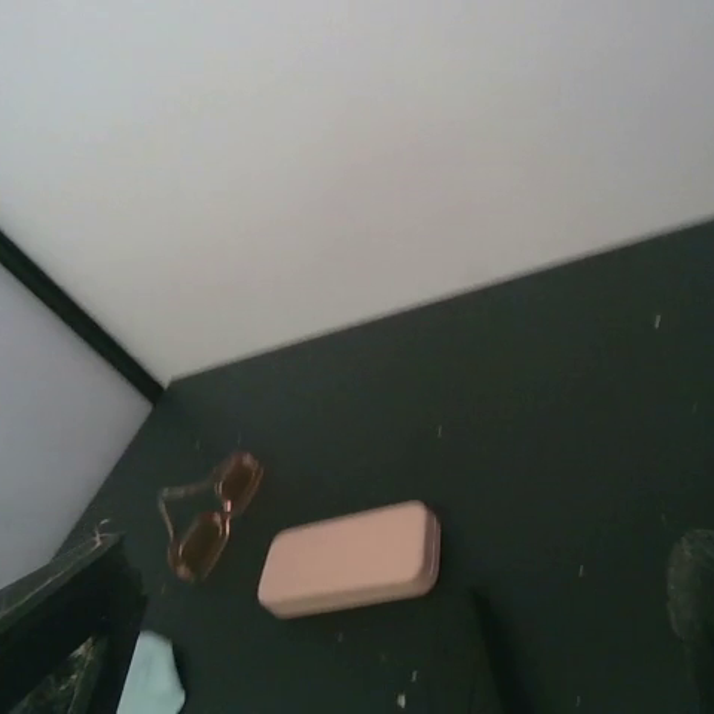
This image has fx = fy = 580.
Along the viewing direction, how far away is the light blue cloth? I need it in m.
0.519 m

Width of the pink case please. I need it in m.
0.074 m

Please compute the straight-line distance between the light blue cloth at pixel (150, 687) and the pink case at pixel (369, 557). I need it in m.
0.247 m

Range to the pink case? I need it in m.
0.468 m

